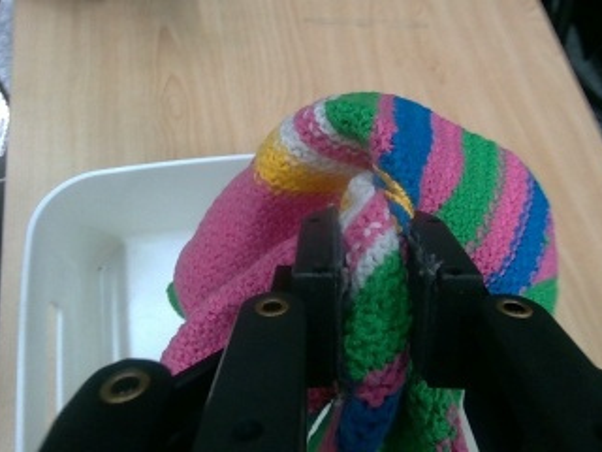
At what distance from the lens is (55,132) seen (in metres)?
0.339

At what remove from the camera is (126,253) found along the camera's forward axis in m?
0.311

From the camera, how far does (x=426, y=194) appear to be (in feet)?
0.319

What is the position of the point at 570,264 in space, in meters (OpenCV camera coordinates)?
(0.271, 0.039, 0.390)

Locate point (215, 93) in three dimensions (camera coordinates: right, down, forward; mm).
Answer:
(-77, -121, 378)

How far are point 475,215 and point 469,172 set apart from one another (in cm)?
1.4

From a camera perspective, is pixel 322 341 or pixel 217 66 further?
pixel 217 66

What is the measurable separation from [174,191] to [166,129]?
110 mm

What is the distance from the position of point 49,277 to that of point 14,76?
216mm

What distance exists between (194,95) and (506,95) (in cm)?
34.5

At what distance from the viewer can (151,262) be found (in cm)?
31.2

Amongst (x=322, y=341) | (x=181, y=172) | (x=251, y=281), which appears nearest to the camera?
(x=322, y=341)

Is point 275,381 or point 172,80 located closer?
point 275,381

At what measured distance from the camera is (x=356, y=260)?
0.084m

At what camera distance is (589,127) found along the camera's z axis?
46.6cm

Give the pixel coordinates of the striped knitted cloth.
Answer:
(458, 177)

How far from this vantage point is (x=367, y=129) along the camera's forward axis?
97 millimetres

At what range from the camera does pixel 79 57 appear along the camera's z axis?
0.366 meters
